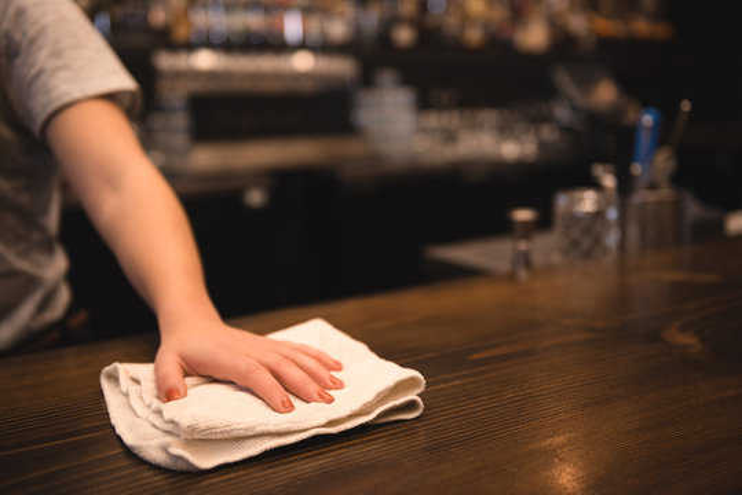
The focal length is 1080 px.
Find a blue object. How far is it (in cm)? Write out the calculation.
Pixel: (646, 143)
Edge pixels: (640, 186), (650, 107)
Size in pixels = sqrt((650 - 640)**2 + (186 - 107)**2) = 80 px
Physical size ~ 11.5 cm
Depth = focal length * physical size / size in pixels = 1080 * 11.5 / 80 = 155.2 cm
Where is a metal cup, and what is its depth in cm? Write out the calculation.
Pixel: (655, 219)
Edge pixels: (624, 235), (689, 201)
Size in pixels = sqrt((689 - 624)**2 + (235 - 201)**2) = 73 px
Physical size ~ 10.7 cm
Depth = focal length * physical size / size in pixels = 1080 * 10.7 / 73 = 158.3 cm
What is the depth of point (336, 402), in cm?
95.3
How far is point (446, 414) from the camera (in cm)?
96.1
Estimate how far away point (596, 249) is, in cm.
151.3
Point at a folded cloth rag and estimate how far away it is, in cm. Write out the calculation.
Pixel: (244, 413)
Edge pixels: (114, 426), (423, 382)
Size in pixels = sqrt((423 - 114)**2 + (426 - 382)**2) = 312 px
Physical size ~ 27.1 cm
Depth = focal length * physical size / size in pixels = 1080 * 27.1 / 312 = 93.8 cm
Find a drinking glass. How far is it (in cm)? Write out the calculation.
Pixel: (585, 224)
Edge pixels: (583, 259), (588, 187)
Size in pixels = sqrt((588 - 583)**2 + (259 - 187)**2) = 72 px
Physical size ~ 10.0 cm
Depth = focal length * physical size / size in pixels = 1080 * 10.0 / 72 = 150.0 cm
